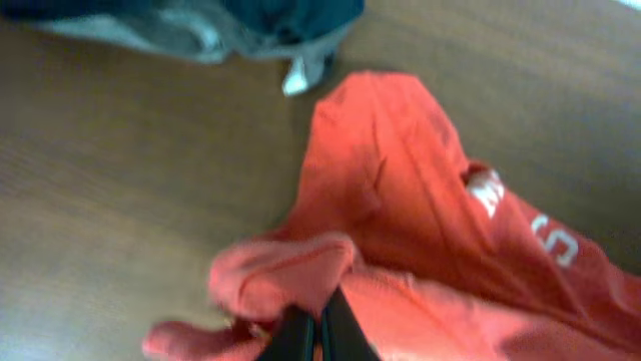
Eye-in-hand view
- direct distance pixel 419,34–pixel 143,166 (centimeters): 29.7
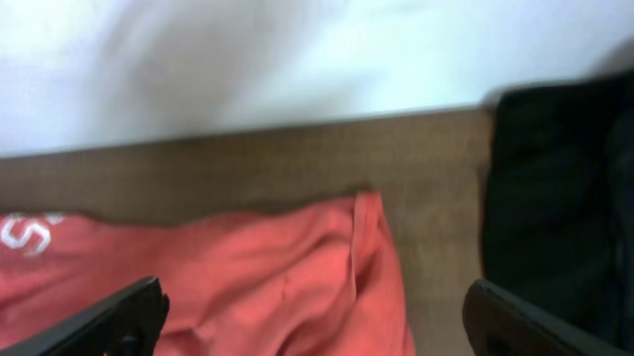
- direct distance pixel 472,55–pixel 206,92 (centimeters): 18.2
